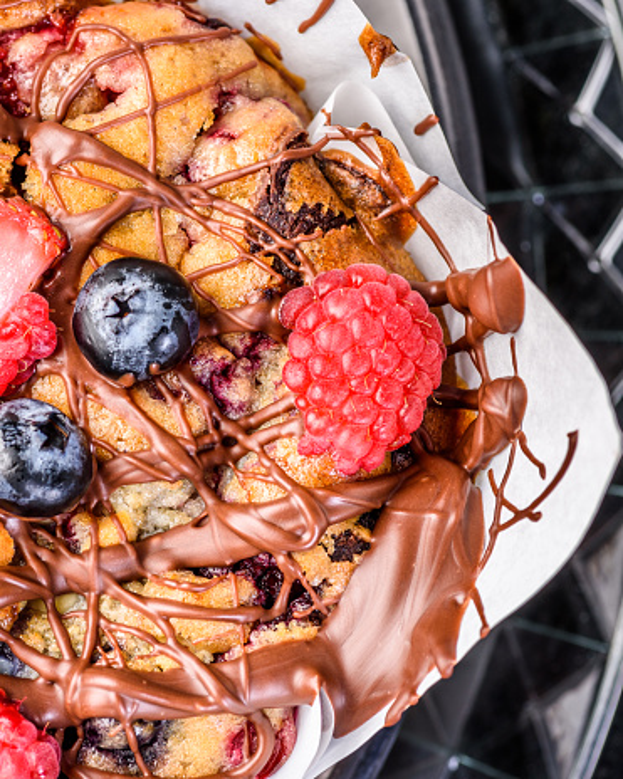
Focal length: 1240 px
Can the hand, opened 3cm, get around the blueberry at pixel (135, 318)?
yes
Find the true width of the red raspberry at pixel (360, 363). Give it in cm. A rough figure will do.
About 2cm.
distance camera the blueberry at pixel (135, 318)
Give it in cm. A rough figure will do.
Maybe 15cm.
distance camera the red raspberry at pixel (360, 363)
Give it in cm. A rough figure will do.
I'd estimate 15cm.
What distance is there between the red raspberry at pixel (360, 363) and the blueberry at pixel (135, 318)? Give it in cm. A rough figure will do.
They're about 3cm apart.
